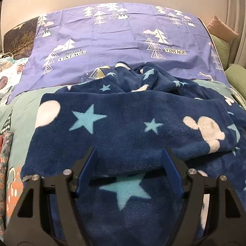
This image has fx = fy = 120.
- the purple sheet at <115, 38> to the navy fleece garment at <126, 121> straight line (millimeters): 601
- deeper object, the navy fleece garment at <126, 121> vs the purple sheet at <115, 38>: purple sheet
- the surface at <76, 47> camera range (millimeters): 525
